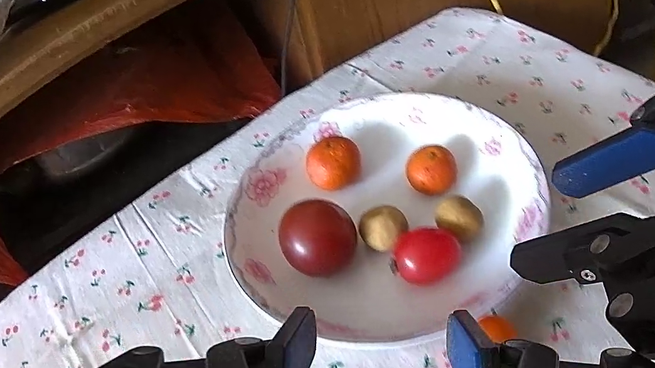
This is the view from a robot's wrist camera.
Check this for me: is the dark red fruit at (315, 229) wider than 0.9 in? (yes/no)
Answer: Yes
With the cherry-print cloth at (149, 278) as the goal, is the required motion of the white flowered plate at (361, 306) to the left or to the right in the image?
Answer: Left
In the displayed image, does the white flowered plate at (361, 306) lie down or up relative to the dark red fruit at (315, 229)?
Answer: Down
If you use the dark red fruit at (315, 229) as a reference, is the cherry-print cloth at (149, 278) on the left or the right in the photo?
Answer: Left
